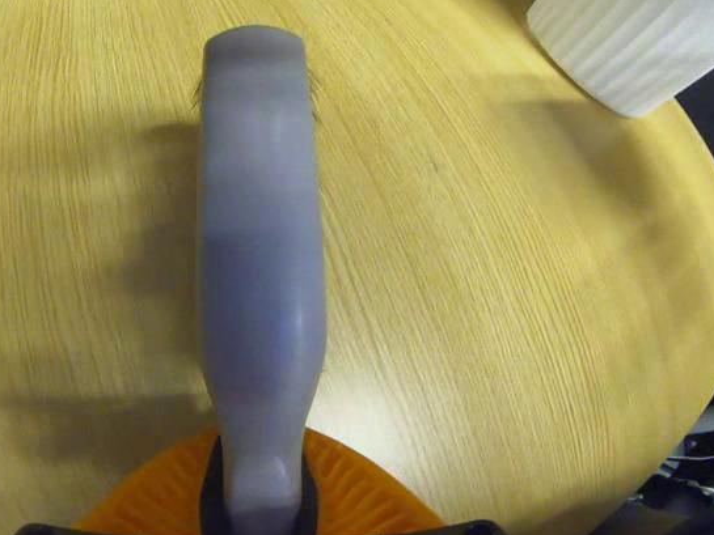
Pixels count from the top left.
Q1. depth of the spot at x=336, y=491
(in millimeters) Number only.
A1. 94

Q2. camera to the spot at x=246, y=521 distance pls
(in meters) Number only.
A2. 0.082

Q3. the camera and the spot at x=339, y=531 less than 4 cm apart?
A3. nope

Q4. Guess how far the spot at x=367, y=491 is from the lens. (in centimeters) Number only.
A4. 9.4

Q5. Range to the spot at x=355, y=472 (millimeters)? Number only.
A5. 103

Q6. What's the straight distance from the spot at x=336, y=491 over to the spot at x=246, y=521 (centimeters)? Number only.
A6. 2.4

